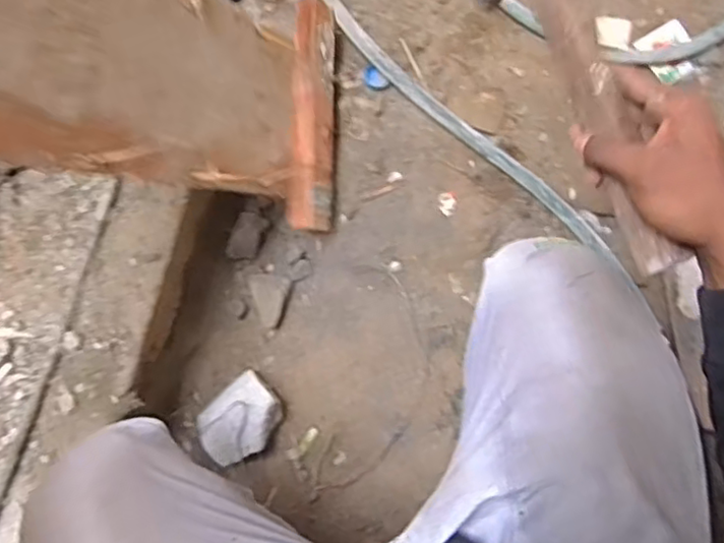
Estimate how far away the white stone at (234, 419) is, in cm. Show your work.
Edges: (206, 455), (273, 391)
True size ≈ 11.0 cm
Size in pixels = √((273 - 206)² + (455 - 391)²) = 93 px
Focal length ≈ 640 px
Depth = focal length × true size / size in pixels = 640 × 11.0 / 93 = 75.7 cm
